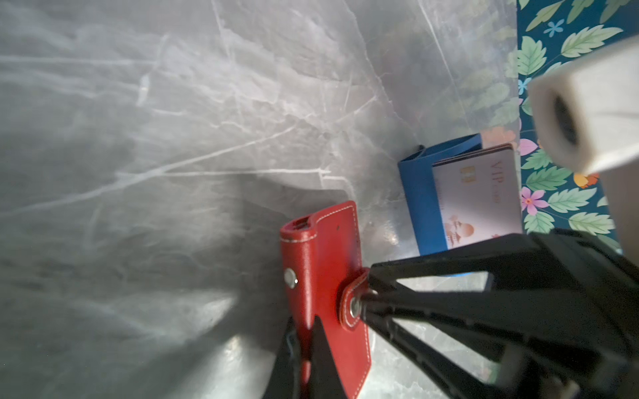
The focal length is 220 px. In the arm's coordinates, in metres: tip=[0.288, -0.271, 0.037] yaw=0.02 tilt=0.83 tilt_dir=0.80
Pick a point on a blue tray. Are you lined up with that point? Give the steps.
Blue tray: at (418, 193)
Where the gripper would land, going straight down: (284, 308)
Gap right in the picture ≈ 0.120 m
Gap up in the picture ≈ 0.061 m
Picture right, in the arm's axes = (cos(yaw), sin(yaw)) = (cos(0.02), sin(0.02)) = (1.000, 0.020)
Picture up, in the arm's axes = (-sin(yaw), cos(yaw)) = (-0.020, 1.000)
Move = gap right × picture right + gap up × picture up = 0.120 × (1.000, 0.020) + 0.061 × (-0.020, 1.000) = (0.119, 0.063) m
Target = tip + move = (0.288, -0.271) + (0.119, 0.063) = (0.407, -0.208) m
Length of the move = √(0.119² + 0.063²) = 0.135 m
Lined up (within 0.02 m)? 0.135 ≥ 0.02, so no
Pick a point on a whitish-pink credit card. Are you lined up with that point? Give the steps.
Whitish-pink credit card: at (477, 193)
Where the gripper would land, going straight down: (284, 308)
Gap right in the picture ≈ 0.144 m
Gap up in the picture ≈ 0.059 m
Picture right, in the arm's axes = (cos(yaw), sin(yaw)) = (cos(0.02), sin(0.02)) = (1.000, 0.020)
Picture up, in the arm's axes = (-sin(yaw), cos(yaw)) = (-0.020, 1.000)
Move = gap right × picture right + gap up × picture up = 0.144 × (1.000, 0.020) + 0.059 × (-0.020, 1.000) = (0.143, 0.062) m
Target = tip + move = (0.288, -0.271) + (0.143, 0.062) = (0.431, -0.209) m
Length of the move = √(0.143² + 0.062²) = 0.156 m
Lined up (within 0.02 m)? 0.156 ≥ 0.02, so no
